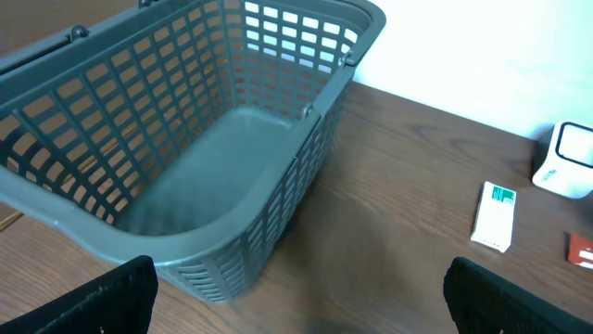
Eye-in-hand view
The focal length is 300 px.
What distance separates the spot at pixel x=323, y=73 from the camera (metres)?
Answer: That's 0.520m.
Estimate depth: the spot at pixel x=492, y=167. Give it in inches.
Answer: It's roughly 23.6in from the lens.
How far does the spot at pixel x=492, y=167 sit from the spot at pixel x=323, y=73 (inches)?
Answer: I get 15.3in.
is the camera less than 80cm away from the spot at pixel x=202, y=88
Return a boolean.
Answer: True
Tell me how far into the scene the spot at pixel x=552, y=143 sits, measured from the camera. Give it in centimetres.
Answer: Approximately 55.1cm.
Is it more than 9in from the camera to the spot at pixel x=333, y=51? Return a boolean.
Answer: True
